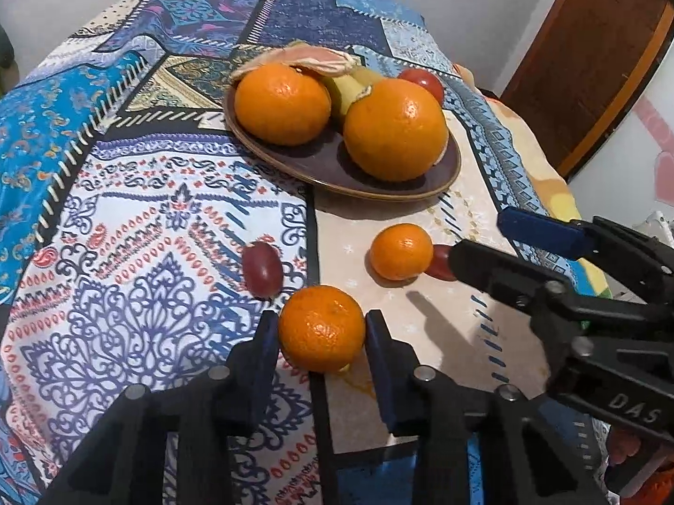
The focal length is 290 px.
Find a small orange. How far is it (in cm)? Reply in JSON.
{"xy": [321, 322], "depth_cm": 10.5}
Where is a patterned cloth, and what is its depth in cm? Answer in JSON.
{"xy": [134, 290], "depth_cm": 12.1}
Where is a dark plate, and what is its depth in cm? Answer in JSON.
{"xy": [321, 162], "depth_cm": 18.5}
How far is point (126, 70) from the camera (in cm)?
18.3
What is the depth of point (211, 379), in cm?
7.1
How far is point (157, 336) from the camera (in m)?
0.112
